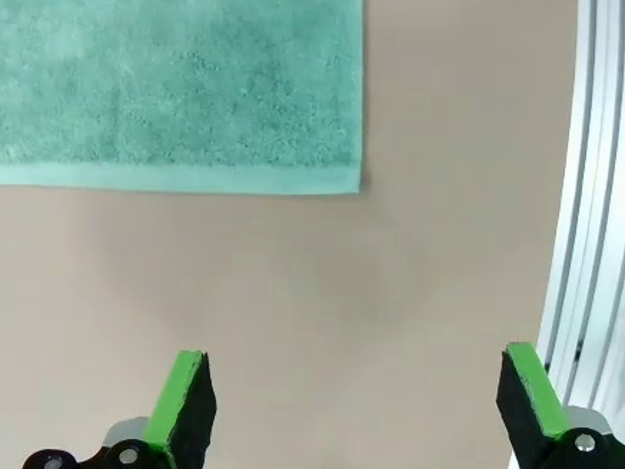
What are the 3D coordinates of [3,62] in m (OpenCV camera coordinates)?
(-0.265, -0.141, 0.370)

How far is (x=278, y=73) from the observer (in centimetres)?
32.7

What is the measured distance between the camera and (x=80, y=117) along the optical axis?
364 millimetres

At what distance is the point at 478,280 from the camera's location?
0.33 metres

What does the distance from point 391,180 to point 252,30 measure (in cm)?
13.5

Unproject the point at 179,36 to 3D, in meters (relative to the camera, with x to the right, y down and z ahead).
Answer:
(-0.094, -0.136, 0.334)

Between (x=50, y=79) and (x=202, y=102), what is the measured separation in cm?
13.8

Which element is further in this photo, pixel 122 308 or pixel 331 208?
pixel 122 308

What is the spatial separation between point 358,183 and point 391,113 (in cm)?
5.0

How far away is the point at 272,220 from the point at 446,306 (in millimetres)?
132

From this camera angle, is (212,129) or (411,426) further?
(411,426)

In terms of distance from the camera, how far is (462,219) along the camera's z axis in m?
0.32

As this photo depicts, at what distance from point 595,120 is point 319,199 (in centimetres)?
27.2

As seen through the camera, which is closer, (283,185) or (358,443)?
(283,185)

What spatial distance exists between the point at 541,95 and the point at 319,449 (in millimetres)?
307

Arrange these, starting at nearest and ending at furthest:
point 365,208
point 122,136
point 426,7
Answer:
1. point 426,7
2. point 365,208
3. point 122,136

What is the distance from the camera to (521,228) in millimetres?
317

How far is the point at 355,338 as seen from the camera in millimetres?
359

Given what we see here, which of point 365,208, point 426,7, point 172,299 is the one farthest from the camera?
point 172,299

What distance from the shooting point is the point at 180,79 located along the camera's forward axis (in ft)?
1.12

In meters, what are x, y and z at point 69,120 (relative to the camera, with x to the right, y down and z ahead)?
(-0.190, -0.086, 0.367)

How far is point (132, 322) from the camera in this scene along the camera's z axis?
1.299 ft

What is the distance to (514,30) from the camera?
29.0 cm
